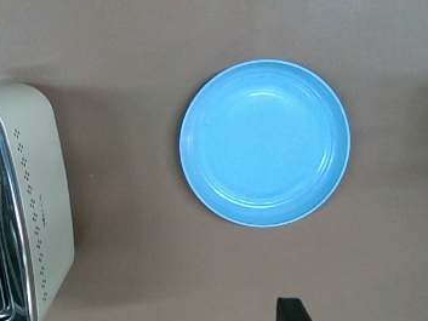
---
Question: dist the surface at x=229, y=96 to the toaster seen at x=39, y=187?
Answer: That's roughly 0.239 m.

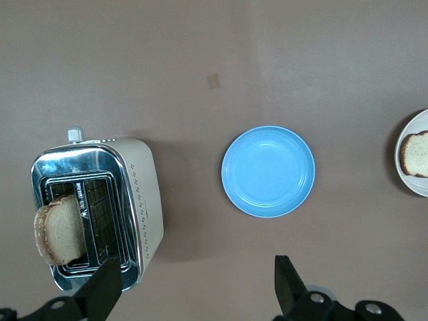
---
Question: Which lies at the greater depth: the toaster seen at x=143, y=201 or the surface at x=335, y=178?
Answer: The surface at x=335, y=178 is more distant.

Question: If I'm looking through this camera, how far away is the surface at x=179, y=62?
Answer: 0.543 m from the camera.

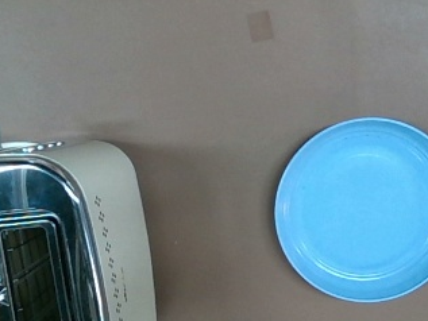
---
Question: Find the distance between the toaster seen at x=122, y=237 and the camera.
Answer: 0.475 m from the camera.

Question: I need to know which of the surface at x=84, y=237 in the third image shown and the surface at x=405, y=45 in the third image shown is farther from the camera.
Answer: The surface at x=405, y=45 in the third image shown lies farther out.

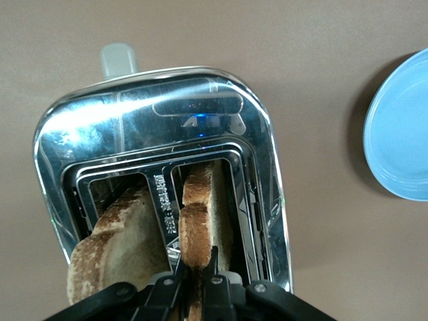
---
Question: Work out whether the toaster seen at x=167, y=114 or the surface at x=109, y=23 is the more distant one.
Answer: I'd go with the surface at x=109, y=23.

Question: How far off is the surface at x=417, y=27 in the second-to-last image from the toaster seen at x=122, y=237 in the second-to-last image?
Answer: Just about 0.367 m.

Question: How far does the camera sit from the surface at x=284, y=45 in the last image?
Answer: Roughly 0.311 m.

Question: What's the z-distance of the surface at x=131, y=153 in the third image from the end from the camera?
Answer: That's 0.439 m.

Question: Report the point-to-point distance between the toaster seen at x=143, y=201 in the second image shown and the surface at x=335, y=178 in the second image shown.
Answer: It's about 0.412 m.

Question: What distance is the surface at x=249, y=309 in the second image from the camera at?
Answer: 0.620 m or so.

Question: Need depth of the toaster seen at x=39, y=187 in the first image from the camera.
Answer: That's 0.445 m.

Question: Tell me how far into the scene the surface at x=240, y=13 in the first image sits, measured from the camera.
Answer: The camera is 0.545 m from the surface at x=240, y=13 in the first image.

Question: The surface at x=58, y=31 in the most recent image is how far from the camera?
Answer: 0.299 m.

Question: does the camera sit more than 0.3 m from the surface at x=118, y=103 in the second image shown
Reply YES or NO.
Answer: YES

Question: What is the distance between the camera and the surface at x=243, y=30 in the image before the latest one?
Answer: Its depth is about 0.553 m.

